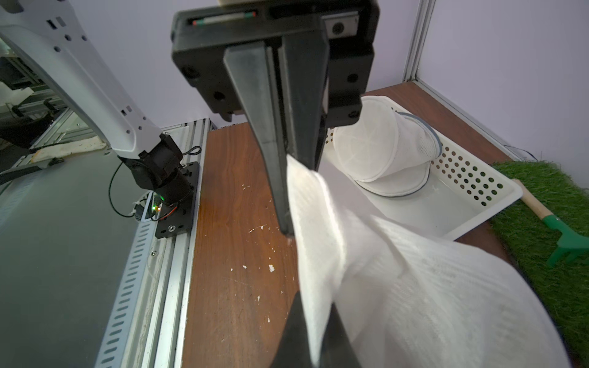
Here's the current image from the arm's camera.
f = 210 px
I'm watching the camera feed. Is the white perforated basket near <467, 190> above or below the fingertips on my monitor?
In the photo, the white perforated basket near <467, 190> is above the fingertips.
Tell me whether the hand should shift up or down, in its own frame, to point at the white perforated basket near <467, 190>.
Move down.
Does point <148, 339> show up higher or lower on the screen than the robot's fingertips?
Point <148, 339> is lower in the image.
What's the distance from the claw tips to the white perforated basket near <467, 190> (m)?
I'd put it at 0.423 m.
